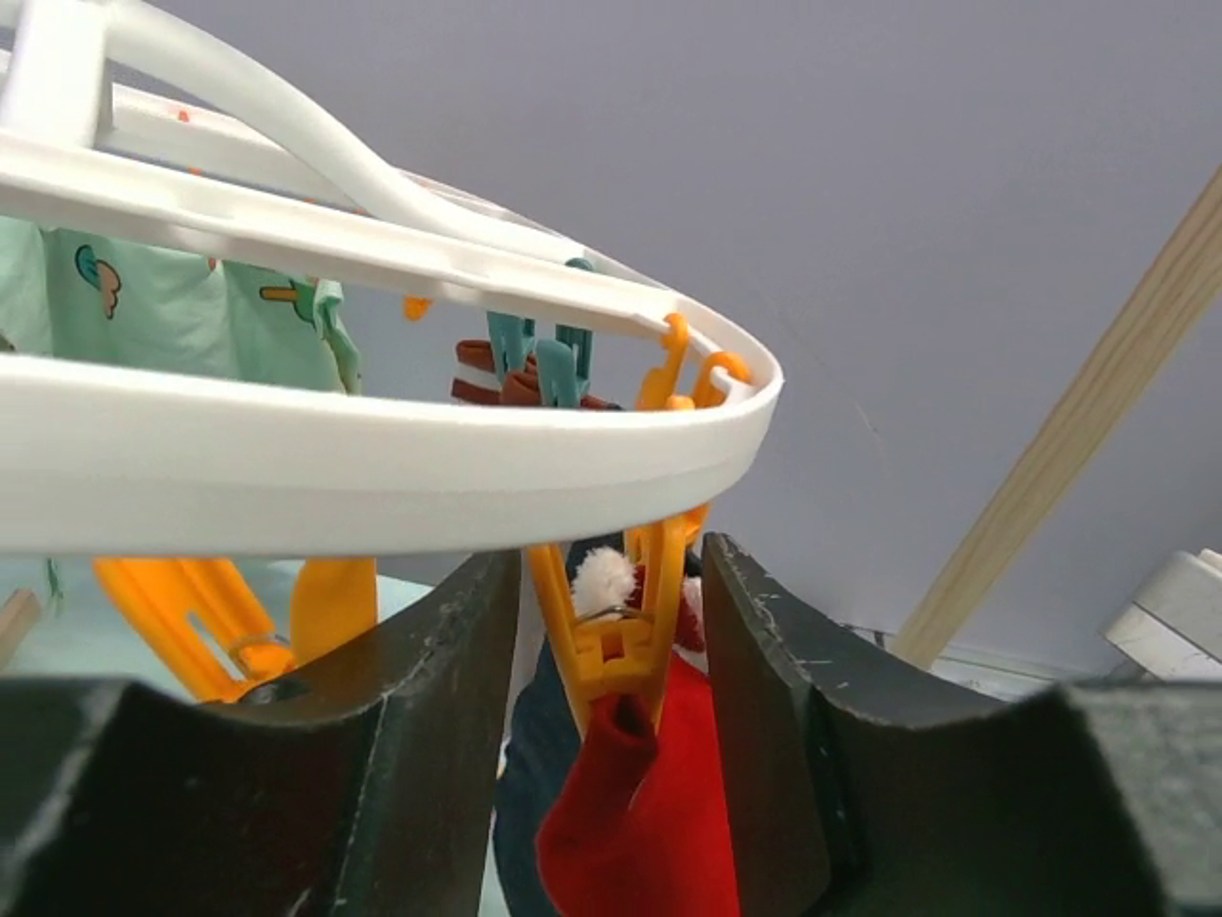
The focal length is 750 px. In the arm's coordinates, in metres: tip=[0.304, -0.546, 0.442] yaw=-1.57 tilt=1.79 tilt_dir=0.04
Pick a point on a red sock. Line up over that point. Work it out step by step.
Red sock: pixel (634, 835)
Where the gripper would land: (602, 541)
Error right in the picture ≈ 0.015 m
Error up in the picture ≈ -0.038 m
Picture right, in the arm's axes = (cos(yaw), sin(yaw)) = (cos(-1.57), sin(-1.57)) = (0.001, -1.000)
Picture up, in the arm's axes = (-sin(yaw), cos(yaw)) = (1.000, 0.001)
Move = error right * picture right + error up * picture up = 0.015 * (0.001, -1.000) + (-0.038) * (1.000, 0.001) = (-0.038, -0.015) m
Target = tip + move = (0.304, -0.546) + (-0.038, -0.015) = (0.266, -0.561) m
Length of the move = sqrt((-0.038)^2 + (-0.015)^2) = 0.041 m
Lined up before the move (within 0.02 m)? 0.041 >= 0.02, so no
